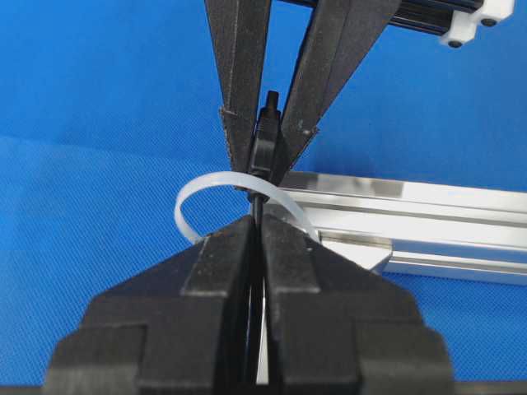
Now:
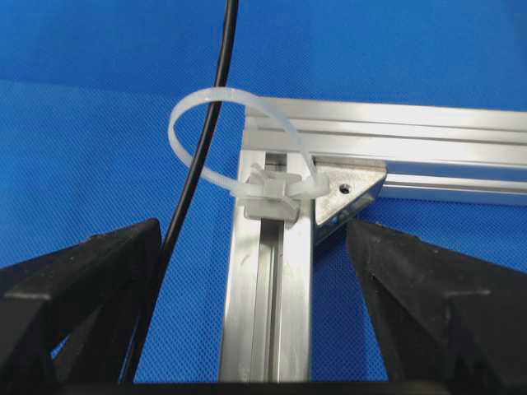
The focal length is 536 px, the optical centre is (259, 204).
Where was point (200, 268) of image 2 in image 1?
hidden
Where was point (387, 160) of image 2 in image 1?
[392, 238]
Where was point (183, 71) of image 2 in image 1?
[191, 134]
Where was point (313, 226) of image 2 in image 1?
hidden
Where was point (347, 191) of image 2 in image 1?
hidden
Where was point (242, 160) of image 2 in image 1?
hidden
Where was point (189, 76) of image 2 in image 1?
[197, 140]
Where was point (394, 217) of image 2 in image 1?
hidden
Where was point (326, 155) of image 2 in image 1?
[332, 230]
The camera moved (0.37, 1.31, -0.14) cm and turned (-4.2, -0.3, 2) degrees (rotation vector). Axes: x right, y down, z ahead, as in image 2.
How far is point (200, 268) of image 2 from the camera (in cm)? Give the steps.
Same point in image 1: hidden, so can't triangulate
Depth by eye ≈ 21.6 cm
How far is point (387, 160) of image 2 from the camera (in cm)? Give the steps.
Same point in image 1: (392, 238)
Lens distortion: small
Without the rotation = (392, 238) rotated by (4.2, 0.3, -2) degrees = (395, 194)
Disparity in y = 194 − 160 = 34 px
Pixels from centre = 194 − 204 = -10 px
Depth = (focal length × move down − pixels from centre × move ahead) / disparity = (536 × 1.31 − (-10) × (-0.14)) / 34 = (702.16 − 1.4) / 34 = 700.76 / 34 = 20.6 cm
